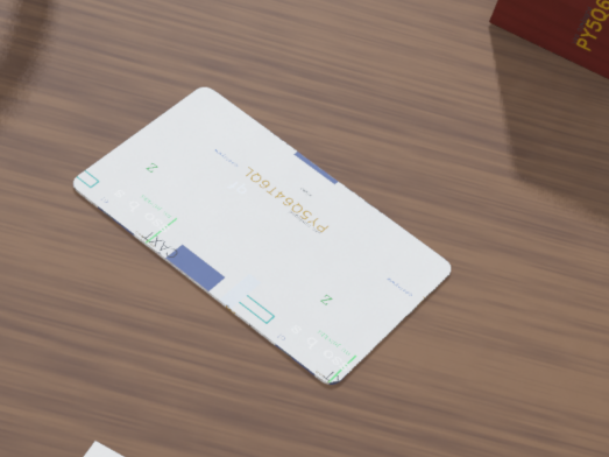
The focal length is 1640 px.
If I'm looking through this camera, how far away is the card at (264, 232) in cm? 41.7 cm
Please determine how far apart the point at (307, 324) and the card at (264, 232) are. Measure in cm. 3.0 cm
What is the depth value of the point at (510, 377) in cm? 40.5 cm
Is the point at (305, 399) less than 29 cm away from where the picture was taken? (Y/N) N
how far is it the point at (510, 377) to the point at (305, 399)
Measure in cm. 5.4 cm
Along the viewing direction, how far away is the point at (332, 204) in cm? 42.8 cm
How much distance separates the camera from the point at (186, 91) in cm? 44.5 cm
